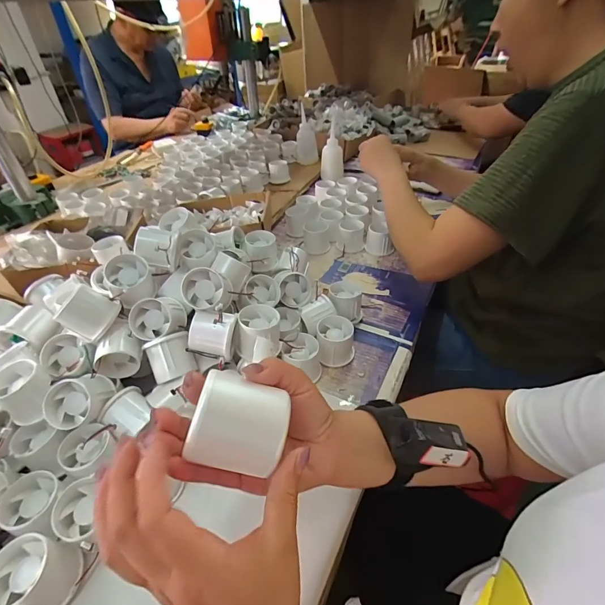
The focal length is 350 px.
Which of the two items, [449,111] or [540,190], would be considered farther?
[449,111]

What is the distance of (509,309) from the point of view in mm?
627

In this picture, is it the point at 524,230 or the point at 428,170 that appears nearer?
the point at 524,230

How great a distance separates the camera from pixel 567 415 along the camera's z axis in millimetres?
291

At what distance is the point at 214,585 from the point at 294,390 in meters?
0.12

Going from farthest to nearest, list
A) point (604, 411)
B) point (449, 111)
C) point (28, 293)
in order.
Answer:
point (449, 111) → point (28, 293) → point (604, 411)

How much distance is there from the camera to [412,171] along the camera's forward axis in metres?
0.85

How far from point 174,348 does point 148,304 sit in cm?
6.2

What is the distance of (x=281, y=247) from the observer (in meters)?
0.75

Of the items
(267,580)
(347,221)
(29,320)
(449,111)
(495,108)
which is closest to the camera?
(267,580)

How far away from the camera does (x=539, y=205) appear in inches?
18.46

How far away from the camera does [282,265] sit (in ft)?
1.85

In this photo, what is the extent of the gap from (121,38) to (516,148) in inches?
68.14

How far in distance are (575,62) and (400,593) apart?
0.78m

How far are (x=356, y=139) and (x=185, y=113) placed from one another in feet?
2.79

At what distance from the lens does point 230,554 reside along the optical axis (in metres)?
0.19

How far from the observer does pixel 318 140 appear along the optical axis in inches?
43.29

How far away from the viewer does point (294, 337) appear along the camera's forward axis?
1.544 feet

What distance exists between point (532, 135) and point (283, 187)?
62.7cm

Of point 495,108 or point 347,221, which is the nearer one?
point 347,221

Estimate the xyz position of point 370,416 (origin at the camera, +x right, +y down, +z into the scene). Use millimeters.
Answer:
(59, 98, 308)

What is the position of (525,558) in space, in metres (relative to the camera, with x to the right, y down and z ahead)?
(0.139, 0.160, 0.227)

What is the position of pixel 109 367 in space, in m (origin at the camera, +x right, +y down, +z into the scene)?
(-0.238, 0.080, 0.427)
